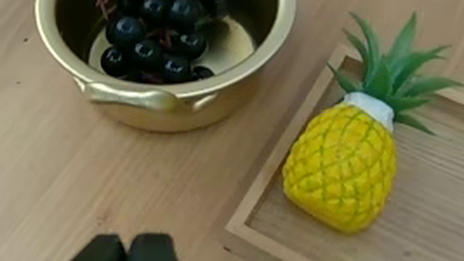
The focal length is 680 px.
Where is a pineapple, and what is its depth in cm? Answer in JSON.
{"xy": [338, 171], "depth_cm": 36.0}
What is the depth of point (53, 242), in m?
0.406
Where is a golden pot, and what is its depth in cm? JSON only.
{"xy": [59, 0], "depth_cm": 44.1}
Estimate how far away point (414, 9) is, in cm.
51.6
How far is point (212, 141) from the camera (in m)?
0.448
